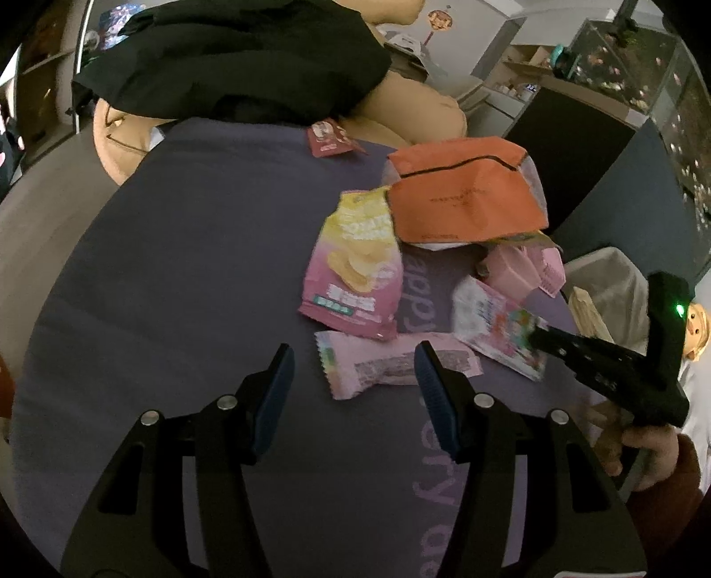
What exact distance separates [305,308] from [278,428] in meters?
0.067

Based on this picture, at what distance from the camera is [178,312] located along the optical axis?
128mm

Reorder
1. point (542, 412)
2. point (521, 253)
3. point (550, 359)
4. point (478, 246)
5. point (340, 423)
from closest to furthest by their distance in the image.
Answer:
point (340, 423) → point (542, 412) → point (550, 359) → point (521, 253) → point (478, 246)

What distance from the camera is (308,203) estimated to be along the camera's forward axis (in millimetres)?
225

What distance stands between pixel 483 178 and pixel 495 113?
8.945 ft

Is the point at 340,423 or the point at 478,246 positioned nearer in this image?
the point at 340,423

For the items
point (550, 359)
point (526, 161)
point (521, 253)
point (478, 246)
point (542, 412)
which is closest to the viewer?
point (542, 412)

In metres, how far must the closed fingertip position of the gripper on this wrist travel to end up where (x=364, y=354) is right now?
0.011

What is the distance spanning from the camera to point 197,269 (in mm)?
149

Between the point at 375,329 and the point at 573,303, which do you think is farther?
the point at 573,303

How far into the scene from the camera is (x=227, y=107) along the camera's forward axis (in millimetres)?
261

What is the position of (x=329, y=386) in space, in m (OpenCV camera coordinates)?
(-0.012, 0.053, 0.136)

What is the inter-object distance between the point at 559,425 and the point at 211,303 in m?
0.168

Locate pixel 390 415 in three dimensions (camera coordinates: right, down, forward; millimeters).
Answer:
(21, 71, 136)

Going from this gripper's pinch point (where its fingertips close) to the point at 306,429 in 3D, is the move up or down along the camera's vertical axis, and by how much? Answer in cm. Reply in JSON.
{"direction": "down", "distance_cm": 3.5}

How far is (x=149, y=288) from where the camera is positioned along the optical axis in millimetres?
129

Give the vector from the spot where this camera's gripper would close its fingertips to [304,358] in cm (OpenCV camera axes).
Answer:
(-2.5, 0.5, 1.1)

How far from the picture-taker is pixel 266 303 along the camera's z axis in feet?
0.504

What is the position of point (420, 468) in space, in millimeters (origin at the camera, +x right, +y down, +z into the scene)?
(37, 99, 120)

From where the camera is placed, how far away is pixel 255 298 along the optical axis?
0.153 metres

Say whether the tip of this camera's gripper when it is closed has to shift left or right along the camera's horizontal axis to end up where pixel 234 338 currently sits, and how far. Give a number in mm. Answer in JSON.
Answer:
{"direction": "left", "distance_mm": 62}

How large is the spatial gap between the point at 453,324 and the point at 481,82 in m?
2.311

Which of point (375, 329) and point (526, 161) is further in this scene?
point (526, 161)

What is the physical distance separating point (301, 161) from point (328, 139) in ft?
0.182

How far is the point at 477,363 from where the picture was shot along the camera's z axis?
0.588ft

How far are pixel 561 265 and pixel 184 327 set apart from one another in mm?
409

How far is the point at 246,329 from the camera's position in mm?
139
